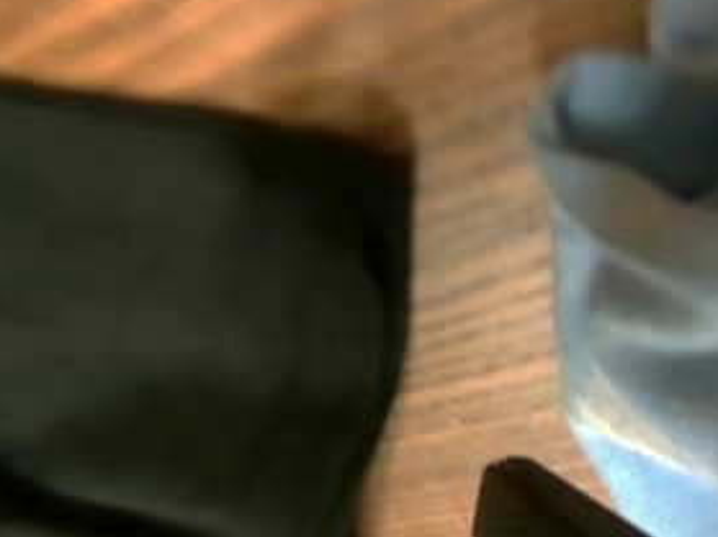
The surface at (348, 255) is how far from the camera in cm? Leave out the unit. 15.9
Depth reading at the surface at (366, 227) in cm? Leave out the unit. 15.5
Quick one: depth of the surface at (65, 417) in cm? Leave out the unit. 21.4
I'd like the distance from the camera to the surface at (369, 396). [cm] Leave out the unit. 17.8
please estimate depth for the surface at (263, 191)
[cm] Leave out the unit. 15.6
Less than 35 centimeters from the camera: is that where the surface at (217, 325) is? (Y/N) Y.
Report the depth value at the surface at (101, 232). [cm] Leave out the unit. 17.3
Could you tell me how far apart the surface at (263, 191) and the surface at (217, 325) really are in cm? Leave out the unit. 3.8
